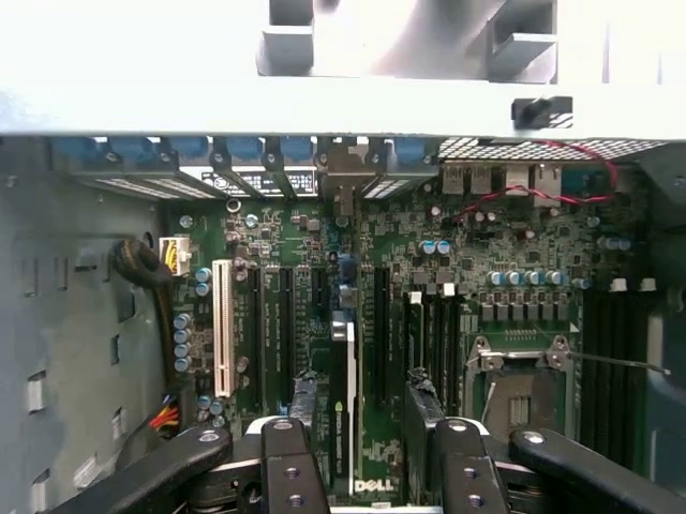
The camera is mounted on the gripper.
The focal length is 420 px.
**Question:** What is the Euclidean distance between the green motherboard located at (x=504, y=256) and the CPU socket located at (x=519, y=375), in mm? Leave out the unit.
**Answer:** 81

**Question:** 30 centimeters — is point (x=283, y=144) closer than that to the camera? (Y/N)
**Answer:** Y

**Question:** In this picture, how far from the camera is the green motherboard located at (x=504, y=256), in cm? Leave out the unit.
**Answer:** 28.1

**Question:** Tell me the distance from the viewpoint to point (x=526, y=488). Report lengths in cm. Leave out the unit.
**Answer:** 9.0

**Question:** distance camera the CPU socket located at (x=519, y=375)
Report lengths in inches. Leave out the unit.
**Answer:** 11.2

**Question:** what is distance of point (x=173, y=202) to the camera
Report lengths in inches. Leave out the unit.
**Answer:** 10.6

